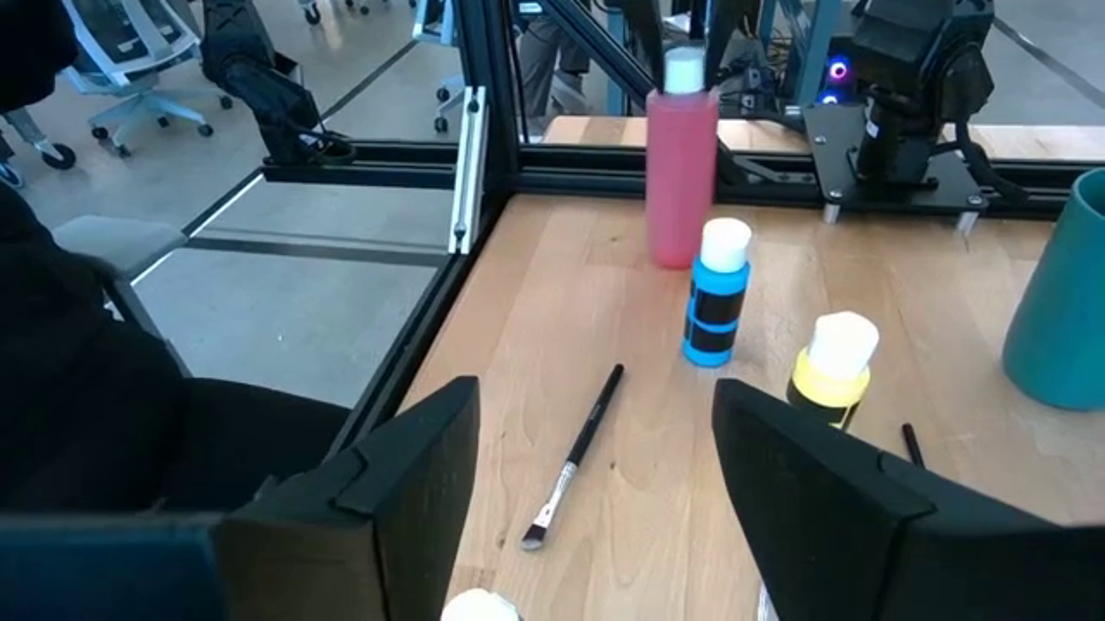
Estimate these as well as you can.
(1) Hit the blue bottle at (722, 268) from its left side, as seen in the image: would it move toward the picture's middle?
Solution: no
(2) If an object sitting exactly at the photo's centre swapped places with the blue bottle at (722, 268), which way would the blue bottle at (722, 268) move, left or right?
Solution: left
